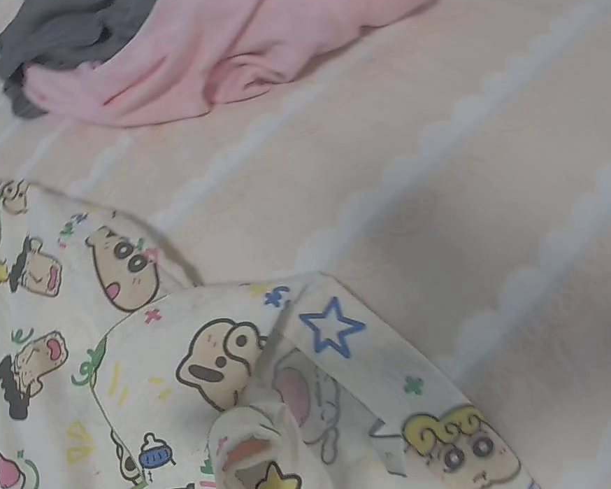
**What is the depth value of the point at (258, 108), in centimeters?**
22.5

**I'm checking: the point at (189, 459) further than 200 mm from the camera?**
No

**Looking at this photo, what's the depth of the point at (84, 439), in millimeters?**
149

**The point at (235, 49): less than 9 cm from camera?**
No

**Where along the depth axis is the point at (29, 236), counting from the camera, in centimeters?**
19.6

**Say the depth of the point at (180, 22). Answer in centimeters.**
20.5

